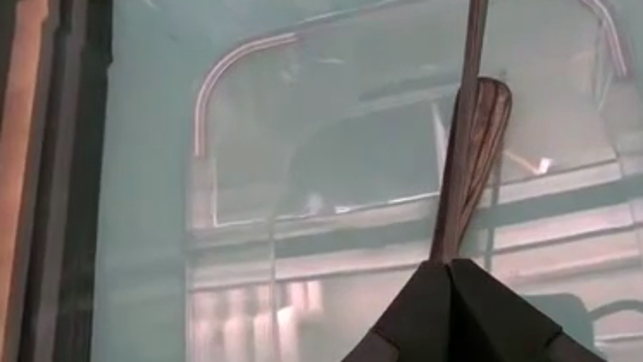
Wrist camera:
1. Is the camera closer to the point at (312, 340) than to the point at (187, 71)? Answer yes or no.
yes
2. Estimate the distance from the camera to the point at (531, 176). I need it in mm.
Roughly 157 millimeters from the viewpoint.
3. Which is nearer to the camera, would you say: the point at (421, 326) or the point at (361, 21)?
The point at (421, 326) is nearer.
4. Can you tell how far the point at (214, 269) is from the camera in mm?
Approximately 189 millimeters.
